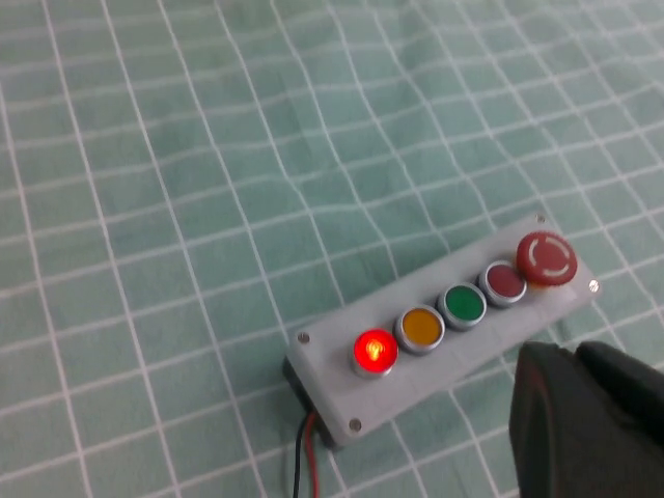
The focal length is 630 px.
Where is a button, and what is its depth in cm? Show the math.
Position in the image: (547, 264)
Edge pixels: (517, 258), (576, 258)
Size in the image = 576 − 517 = 59 px
True size ≈ 3.8 cm
Depth = focal length × true size ÷ size in the image = 630 × 3.8 ÷ 59 = 40.6 cm
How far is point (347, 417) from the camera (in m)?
0.347
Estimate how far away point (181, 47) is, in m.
0.534
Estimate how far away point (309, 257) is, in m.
0.457
